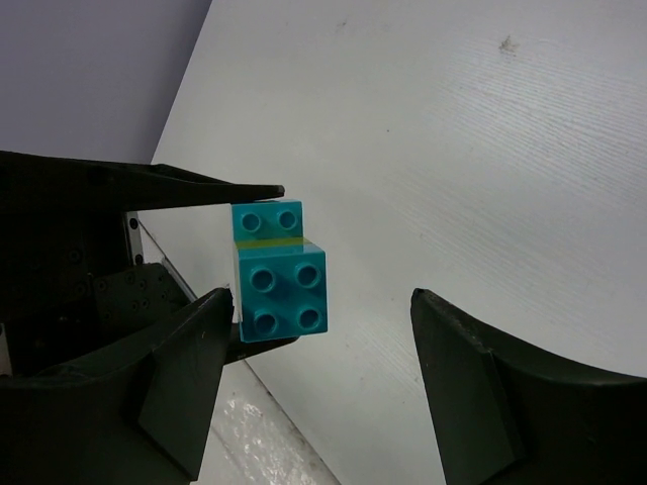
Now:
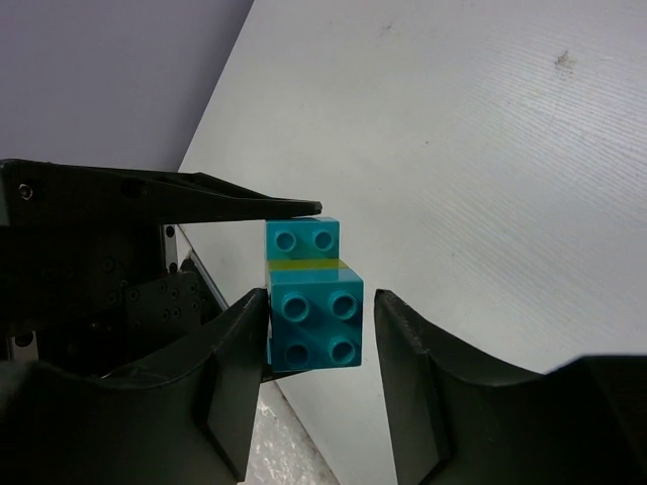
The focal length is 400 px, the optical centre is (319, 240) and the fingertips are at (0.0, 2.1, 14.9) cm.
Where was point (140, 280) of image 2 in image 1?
[107, 271]
